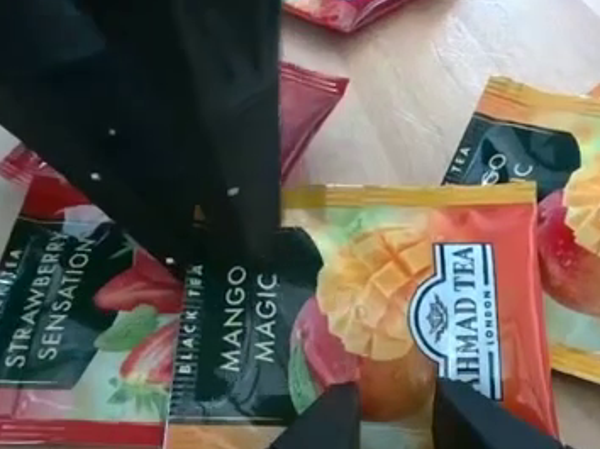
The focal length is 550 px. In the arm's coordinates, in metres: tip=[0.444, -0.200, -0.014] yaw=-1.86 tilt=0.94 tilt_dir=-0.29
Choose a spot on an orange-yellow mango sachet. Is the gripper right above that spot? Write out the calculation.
Orange-yellow mango sachet: pixel (370, 327)
Going straight down, the gripper lands at: (391, 394)
Error right in the picture ≈ -0.004 m
Error up in the picture ≈ 0.008 m
Picture right, in the arm's axes = (cos(yaw), sin(yaw)) = (cos(-1.86), sin(-1.86)) = (-0.285, -0.958)
Picture up, in the arm's axes = (-sin(yaw), cos(yaw)) = (0.958, -0.285)
Move = error right × picture right + error up × picture up = -0.004 × (-0.285, -0.958) + 0.008 × (0.958, -0.285) = (0.009, 0.002) m
New position = tip + move = (0.444, -0.200) + (0.009, 0.002) = (0.453, -0.198) m
Length of the move = √(0.009² + 0.002²) = 0.009 m
Lined up (within 0.02 m)? 0.009 < 0.02, so yes
